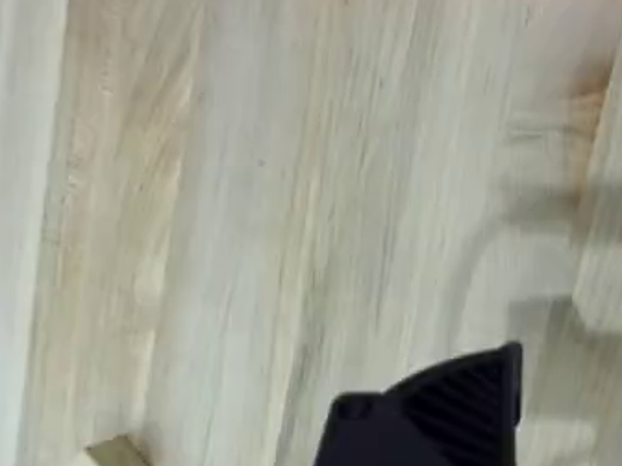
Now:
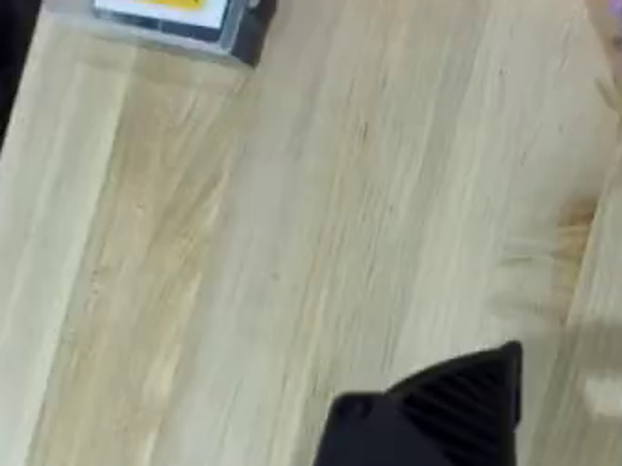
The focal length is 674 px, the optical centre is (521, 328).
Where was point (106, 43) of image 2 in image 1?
out of view
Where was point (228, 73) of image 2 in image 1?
out of view
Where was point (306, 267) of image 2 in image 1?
[293, 151]
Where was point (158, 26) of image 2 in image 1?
out of view
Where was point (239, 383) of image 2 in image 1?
[234, 279]
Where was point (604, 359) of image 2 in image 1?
[620, 245]
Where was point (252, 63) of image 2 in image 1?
out of view
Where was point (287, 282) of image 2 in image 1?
[275, 168]
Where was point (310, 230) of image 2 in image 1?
[294, 109]
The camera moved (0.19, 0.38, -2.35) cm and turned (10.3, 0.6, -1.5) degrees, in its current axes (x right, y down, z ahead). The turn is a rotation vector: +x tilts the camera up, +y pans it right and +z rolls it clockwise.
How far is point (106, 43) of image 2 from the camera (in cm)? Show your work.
Match in image 1: out of view, so can't triangulate
Depth ~ 44.8 cm
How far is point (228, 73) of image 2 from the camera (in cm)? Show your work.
Match in image 1: out of view, so can't triangulate
Depth ~ 42.5 cm
